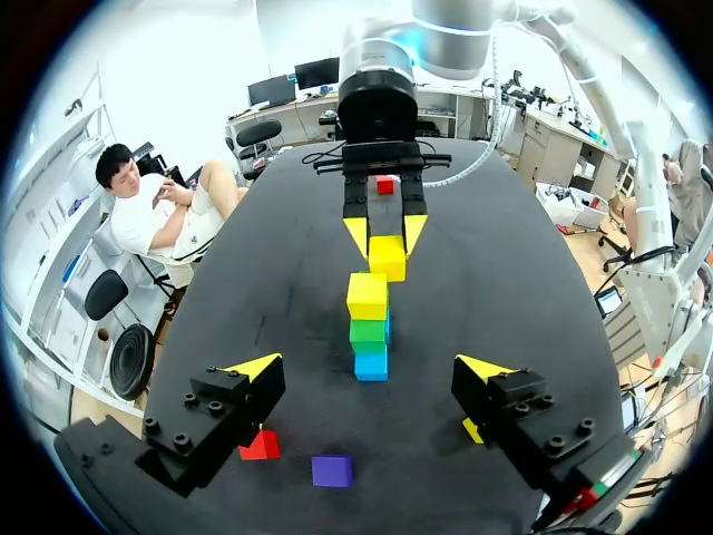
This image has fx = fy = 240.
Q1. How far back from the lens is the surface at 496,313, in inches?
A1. Roughly 10.2 in.

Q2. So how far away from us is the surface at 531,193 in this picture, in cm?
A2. It's roughly 42.1 cm from the lens.

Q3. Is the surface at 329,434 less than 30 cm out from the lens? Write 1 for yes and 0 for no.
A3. 1

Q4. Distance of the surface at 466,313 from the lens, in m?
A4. It's 0.263 m away.

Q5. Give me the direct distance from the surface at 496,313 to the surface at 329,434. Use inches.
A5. Looks like 9.3 in.

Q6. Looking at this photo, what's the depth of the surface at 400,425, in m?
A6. It's 0.193 m away.

